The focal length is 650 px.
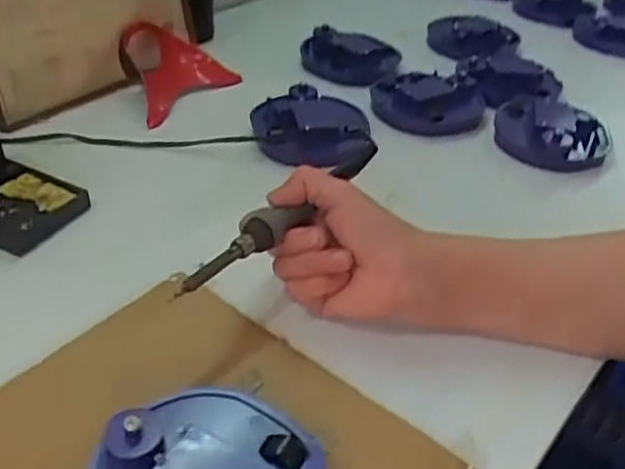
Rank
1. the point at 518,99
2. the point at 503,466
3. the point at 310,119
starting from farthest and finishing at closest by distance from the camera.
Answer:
the point at 518,99
the point at 310,119
the point at 503,466

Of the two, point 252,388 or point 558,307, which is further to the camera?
point 558,307

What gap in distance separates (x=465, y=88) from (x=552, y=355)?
34.7 cm

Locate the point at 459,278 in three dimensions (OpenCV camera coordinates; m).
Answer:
(0.090, 0.027, 0.400)

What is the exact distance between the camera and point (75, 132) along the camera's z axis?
0.56m

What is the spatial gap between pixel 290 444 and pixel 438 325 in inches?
5.16

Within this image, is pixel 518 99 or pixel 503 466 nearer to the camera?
pixel 503 466

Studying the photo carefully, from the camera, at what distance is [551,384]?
39.6 centimetres

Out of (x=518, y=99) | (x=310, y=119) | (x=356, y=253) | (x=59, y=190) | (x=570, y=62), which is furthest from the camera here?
(x=570, y=62)

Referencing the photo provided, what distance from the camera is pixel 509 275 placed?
0.41m

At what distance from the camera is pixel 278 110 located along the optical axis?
1.962 ft

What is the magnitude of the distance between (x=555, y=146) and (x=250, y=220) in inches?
13.21

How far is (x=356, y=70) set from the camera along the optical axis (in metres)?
0.71

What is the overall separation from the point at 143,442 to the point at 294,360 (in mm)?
107

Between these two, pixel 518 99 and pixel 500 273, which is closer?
pixel 500 273

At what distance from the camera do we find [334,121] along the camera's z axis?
59.5 cm

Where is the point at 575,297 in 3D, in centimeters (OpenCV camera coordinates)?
(16.5, 3.9, 41.0)

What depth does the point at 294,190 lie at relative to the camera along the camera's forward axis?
410 mm

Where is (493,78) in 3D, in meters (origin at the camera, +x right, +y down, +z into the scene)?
(0.197, -0.169, 0.708)

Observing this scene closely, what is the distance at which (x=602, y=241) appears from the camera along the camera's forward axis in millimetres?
420

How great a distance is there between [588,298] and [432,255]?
10.5 cm

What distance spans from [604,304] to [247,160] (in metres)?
0.32

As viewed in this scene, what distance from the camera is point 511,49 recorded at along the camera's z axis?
79.8 cm
